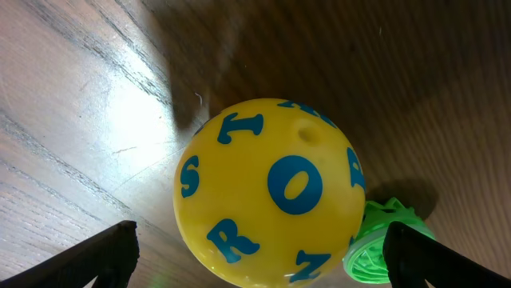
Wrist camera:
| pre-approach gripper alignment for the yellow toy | Right 0.4 cm, up 3.6 cm |
